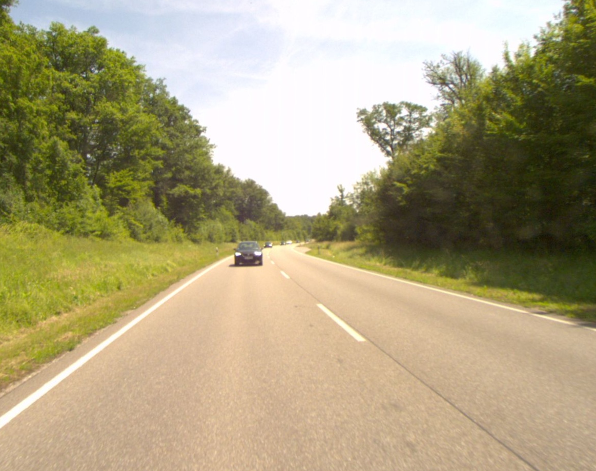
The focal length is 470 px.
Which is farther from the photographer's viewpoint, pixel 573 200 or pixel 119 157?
pixel 119 157

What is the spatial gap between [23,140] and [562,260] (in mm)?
29654

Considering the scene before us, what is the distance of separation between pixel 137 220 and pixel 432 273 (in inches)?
1209

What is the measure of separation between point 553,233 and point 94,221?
91.8 feet

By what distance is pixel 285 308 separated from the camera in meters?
11.3

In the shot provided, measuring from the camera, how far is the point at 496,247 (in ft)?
87.7

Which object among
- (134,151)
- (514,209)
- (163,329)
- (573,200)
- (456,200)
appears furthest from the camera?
(134,151)

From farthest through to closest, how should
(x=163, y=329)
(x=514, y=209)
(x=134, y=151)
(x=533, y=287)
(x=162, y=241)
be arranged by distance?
1. (x=134, y=151)
2. (x=162, y=241)
3. (x=514, y=209)
4. (x=533, y=287)
5. (x=163, y=329)

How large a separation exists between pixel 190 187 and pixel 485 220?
51.0m

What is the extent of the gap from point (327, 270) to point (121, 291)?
37.2 feet

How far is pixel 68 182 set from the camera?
29.9 metres

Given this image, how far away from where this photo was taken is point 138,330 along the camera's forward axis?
859 cm

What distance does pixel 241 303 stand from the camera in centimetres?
1205

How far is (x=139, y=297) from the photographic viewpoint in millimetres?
13702

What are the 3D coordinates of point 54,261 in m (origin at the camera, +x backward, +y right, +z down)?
(-18.05, -10.15, 1.07)

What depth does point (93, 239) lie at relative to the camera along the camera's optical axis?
1185 inches

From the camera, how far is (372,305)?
11.7 m

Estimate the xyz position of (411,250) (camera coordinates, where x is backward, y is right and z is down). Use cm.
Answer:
(-3120, 697, 102)

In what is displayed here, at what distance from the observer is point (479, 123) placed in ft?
85.3

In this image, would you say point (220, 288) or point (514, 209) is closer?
point (220, 288)

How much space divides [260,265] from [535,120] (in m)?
16.3

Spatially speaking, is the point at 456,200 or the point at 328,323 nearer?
the point at 328,323

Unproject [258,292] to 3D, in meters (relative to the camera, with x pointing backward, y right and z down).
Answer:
(-14.61, -1.37, 1.80)
